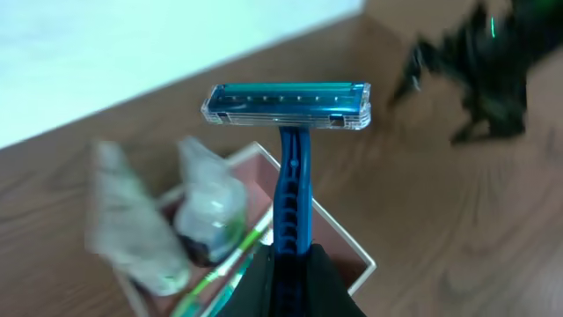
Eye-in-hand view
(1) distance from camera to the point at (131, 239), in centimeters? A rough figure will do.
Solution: 20
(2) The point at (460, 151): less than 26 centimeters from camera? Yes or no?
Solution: No.
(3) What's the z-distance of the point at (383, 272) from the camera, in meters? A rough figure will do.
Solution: 0.36
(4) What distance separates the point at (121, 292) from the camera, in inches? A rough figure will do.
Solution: 13
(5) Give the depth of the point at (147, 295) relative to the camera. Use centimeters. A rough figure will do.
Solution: 30
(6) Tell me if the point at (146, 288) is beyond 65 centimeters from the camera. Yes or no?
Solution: No.
